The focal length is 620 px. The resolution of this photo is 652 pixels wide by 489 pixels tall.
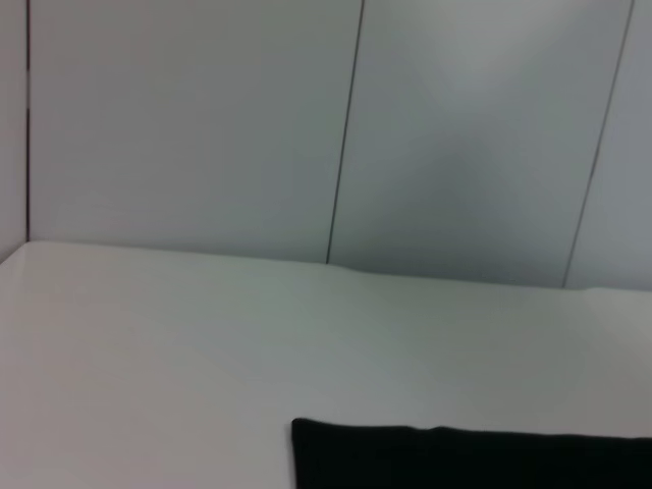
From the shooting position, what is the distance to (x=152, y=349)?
1.802 ft

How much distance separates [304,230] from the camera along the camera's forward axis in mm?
848

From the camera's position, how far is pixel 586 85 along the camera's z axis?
832 millimetres

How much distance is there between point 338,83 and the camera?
0.797 metres

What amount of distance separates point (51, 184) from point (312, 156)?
1.090 ft

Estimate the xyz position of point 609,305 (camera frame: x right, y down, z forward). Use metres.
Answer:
(0.386, 0.076, 0.831)

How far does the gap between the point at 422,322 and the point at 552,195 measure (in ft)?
1.049

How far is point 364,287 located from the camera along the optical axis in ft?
2.542

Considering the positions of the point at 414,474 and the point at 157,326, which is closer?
the point at 414,474

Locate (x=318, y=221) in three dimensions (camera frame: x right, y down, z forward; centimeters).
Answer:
(-0.1, -3.6, 84.7)

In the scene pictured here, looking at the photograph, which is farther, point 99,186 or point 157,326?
point 99,186

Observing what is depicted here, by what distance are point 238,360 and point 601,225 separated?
598 mm

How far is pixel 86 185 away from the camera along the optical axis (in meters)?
0.795

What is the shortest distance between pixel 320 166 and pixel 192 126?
17.3 cm

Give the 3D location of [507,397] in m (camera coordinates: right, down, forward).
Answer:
(0.166, 0.132, 0.548)

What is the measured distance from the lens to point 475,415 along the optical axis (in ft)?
1.679

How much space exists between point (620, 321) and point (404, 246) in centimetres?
28.6

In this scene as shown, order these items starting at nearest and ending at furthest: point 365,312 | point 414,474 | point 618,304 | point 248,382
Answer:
point 414,474, point 248,382, point 365,312, point 618,304

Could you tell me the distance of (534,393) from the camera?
561 millimetres

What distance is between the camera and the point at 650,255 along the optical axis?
0.910m

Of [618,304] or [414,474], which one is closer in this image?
[414,474]

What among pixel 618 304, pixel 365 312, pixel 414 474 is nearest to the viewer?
pixel 414 474

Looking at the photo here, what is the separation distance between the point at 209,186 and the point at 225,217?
0.046m
